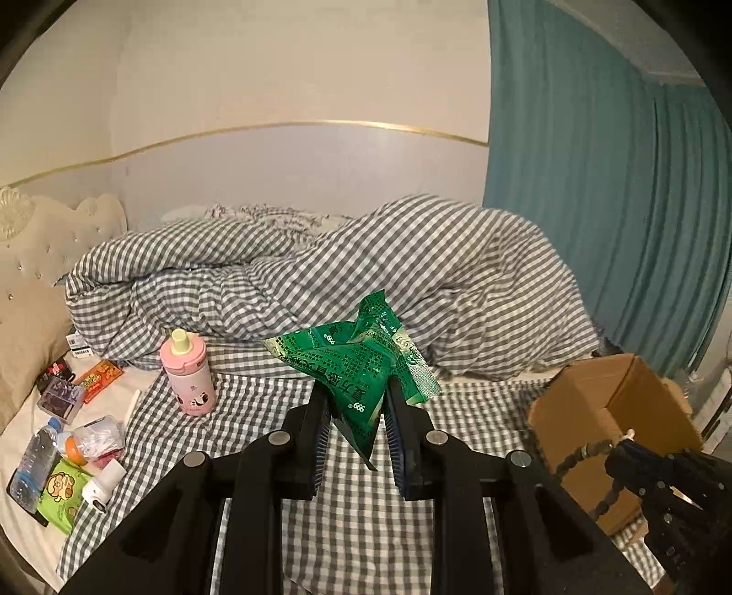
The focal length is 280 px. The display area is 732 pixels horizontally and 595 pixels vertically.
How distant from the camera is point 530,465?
0.059 meters

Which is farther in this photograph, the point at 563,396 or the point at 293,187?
the point at 293,187

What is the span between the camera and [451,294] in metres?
0.494

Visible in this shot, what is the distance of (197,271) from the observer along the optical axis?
0.513 metres

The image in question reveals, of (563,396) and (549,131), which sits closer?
(563,396)

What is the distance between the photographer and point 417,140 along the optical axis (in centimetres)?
108.1

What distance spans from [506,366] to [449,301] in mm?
179

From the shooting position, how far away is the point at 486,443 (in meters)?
0.402

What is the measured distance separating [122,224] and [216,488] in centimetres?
177.9

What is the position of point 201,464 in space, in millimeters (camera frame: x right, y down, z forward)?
(-43, 43, 63)

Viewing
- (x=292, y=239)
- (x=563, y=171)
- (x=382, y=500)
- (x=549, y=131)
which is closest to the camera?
(x=382, y=500)

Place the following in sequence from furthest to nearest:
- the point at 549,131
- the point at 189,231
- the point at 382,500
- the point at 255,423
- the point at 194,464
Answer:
the point at 549,131
the point at 189,231
the point at 255,423
the point at 382,500
the point at 194,464

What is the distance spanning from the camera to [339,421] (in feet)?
0.360

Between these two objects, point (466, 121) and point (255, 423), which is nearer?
point (255, 423)

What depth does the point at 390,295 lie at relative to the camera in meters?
0.480

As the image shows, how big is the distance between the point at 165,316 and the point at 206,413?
21.7cm

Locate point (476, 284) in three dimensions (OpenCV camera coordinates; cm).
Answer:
(23.4, -5.6, 50.9)

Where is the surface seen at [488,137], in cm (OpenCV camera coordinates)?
(64.8, -85.4, 105.8)

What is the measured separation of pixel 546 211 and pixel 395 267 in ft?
4.581

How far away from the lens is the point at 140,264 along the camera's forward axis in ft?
1.435

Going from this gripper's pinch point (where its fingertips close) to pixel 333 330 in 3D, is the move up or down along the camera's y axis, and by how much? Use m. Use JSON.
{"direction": "up", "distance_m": 0.027}

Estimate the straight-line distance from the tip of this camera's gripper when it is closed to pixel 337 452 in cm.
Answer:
32.1

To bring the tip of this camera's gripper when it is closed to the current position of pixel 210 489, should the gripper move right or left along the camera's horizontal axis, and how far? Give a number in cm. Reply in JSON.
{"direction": "left", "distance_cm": 4.0}

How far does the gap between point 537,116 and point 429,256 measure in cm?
138.0

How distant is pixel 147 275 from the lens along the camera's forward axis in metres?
0.473

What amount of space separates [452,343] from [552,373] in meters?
0.311

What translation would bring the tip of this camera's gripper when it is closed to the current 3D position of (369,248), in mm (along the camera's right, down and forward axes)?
(24, -140, 320)
